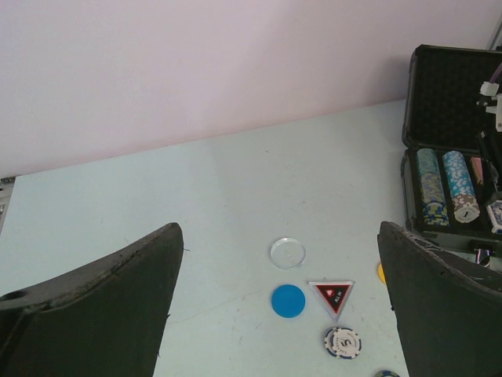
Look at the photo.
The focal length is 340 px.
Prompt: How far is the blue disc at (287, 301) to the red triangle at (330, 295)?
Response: 6.4 centimeters.

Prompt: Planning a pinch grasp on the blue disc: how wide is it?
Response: 5.0 centimeters.

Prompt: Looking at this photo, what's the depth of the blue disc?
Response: 49.7 centimeters.

